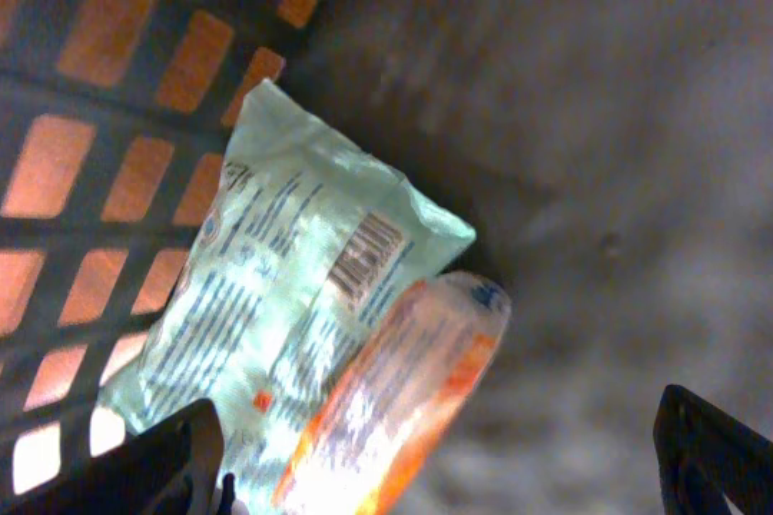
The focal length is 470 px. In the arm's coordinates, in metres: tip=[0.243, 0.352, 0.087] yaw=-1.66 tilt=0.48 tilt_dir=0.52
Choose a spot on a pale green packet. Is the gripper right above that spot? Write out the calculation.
Pale green packet: at (322, 235)
Spot straight below the gripper: (435, 405)
Error right in the image ~ -0.041 m
Error up in the image ~ 0.038 m
Image right, in the arm's axes = (cos(yaw), sin(yaw)) = (cos(-1.66), sin(-1.66)) = (-0.089, -0.996)
Image up, in the arm's axes = (-sin(yaw), cos(yaw)) = (0.996, -0.089)
Move = error right * image right + error up * image up = -0.041 * (-0.089, -0.996) + 0.038 * (0.996, -0.089) = (0.041, 0.037) m
Goal = tip + move = (0.243, 0.352) + (0.041, 0.037) = (0.284, 0.389) m
Distance to move = sqrt(0.041**2 + 0.037**2) = 0.055 m
Lined up (within 0.02 m)? 0.055 >= 0.02, so no
